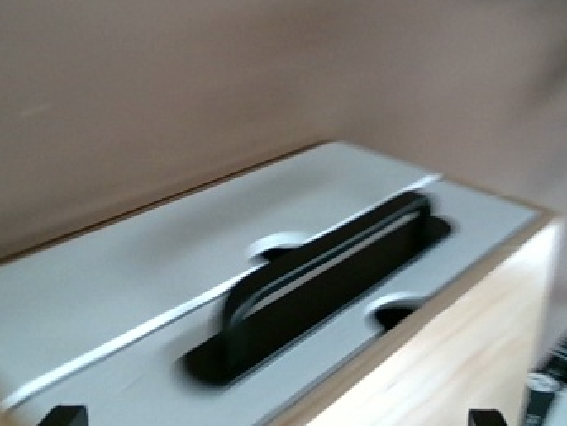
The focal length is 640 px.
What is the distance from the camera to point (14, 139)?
34.6 centimetres

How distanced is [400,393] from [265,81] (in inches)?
9.96

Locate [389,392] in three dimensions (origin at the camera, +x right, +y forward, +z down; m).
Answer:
(0.050, 0.303, 0.084)

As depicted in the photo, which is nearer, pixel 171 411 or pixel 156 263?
pixel 171 411

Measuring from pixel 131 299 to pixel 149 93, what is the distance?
0.14m

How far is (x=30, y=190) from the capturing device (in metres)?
0.36

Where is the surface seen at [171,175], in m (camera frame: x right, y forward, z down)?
(-0.075, 0.437, -0.026)

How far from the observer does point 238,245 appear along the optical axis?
37.8 cm

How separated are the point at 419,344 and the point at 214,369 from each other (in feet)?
0.33

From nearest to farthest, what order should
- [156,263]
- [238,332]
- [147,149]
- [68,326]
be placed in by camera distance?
[238,332] < [68,326] < [156,263] < [147,149]

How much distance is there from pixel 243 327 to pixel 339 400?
5.3 centimetres

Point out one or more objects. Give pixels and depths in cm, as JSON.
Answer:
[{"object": "handle", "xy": [324, 279], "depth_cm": 32.3}]

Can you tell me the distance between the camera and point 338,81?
531 millimetres

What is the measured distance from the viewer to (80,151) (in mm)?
378

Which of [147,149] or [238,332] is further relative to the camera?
[147,149]

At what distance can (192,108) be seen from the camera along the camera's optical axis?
0.43 meters

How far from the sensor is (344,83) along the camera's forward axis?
540 mm

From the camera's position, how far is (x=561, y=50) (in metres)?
0.87
